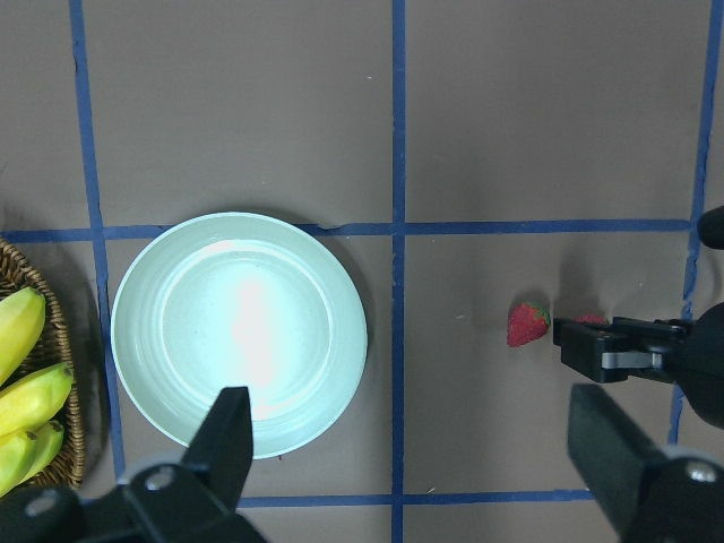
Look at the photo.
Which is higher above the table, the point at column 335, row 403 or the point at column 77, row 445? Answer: point at column 77, row 445
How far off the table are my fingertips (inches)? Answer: 10.6
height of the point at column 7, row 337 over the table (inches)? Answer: 2.6
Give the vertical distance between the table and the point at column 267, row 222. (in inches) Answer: 0.8
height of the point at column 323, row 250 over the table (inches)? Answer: 0.9
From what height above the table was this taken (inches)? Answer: 16.5
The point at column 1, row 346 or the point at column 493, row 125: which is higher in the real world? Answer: point at column 1, row 346
